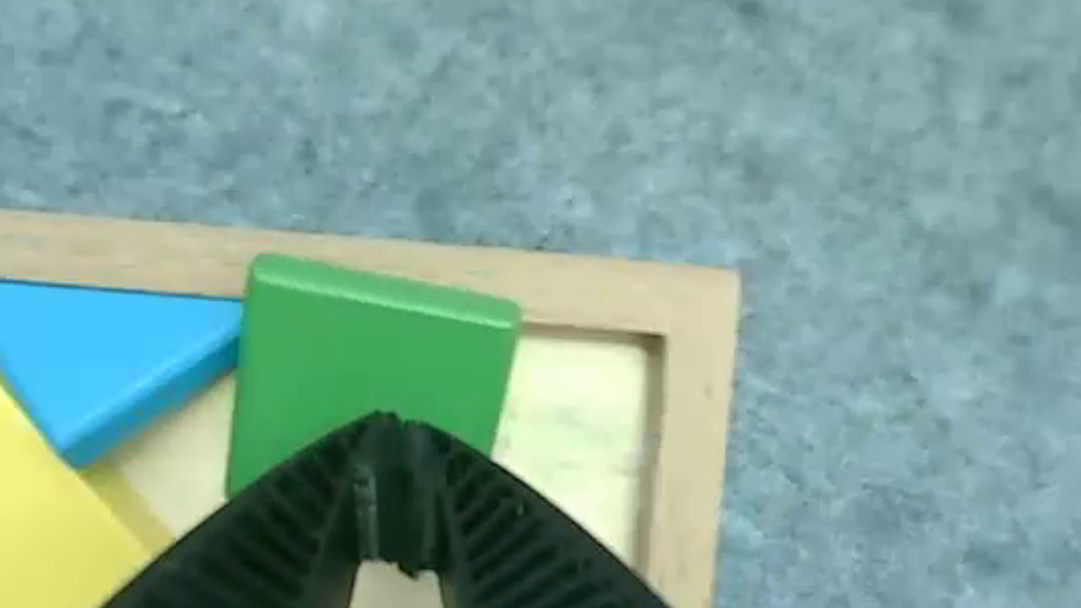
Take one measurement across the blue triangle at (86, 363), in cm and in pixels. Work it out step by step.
Actual size: about 2.5 cm
Edges: (78, 467), (92, 288)
Size in the image = sqrt((92 - 78)^2 + (467 - 288)^2) = 180 px
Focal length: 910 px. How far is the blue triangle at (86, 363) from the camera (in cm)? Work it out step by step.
Distance from the camera = focal length * actual size / size in the image = 910 * 2.5 / 180 = 12.6 cm
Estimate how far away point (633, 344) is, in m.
0.130
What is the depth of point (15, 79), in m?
0.137
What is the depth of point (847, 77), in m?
0.127
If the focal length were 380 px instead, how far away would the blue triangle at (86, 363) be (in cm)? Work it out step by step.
Distance from the camera = focal length * actual size / size in the image = 380 * 2.5 / 180 = 5.3 cm
